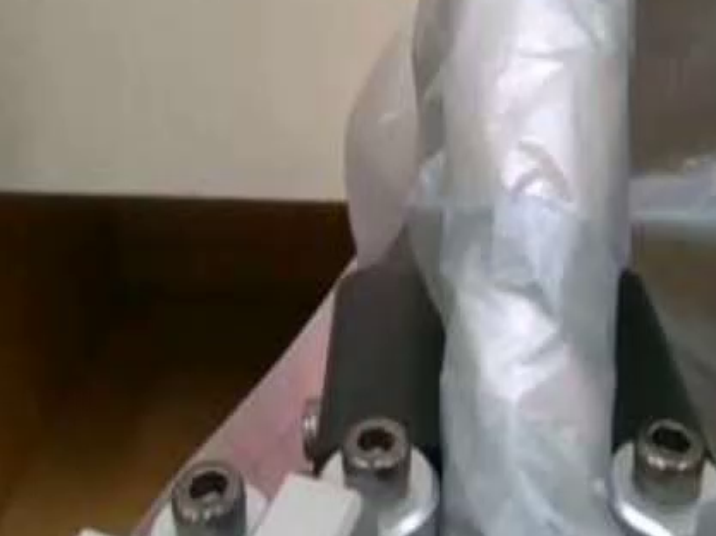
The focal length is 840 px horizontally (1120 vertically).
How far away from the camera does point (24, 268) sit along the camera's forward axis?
1.822 feet

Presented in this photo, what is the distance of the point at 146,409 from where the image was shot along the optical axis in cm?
61.9

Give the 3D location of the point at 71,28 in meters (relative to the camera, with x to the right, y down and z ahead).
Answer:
(-0.114, -0.072, 0.341)

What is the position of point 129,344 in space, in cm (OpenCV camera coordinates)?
(-17.8, 4.5, 67.2)

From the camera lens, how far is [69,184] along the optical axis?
1.221 feet

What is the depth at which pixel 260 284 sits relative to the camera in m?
0.723

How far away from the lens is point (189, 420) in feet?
2.007

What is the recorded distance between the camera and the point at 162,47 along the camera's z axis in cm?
34.0

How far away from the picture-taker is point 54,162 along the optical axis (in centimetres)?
36.8

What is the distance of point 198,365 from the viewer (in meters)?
0.654

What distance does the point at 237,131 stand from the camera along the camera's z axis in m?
0.353
